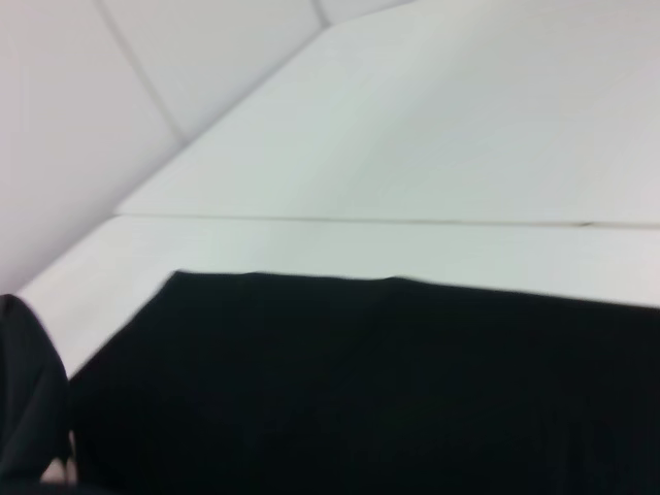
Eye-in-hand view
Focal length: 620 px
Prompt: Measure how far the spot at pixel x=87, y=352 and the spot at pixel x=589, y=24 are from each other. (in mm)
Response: About 652 mm

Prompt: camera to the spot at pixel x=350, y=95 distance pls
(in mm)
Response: About 887 mm

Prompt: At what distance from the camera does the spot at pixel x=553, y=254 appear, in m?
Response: About 0.441 m

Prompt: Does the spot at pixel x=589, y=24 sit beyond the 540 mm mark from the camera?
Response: Yes

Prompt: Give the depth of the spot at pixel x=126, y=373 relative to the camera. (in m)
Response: About 0.542 m

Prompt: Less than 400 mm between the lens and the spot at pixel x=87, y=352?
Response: No

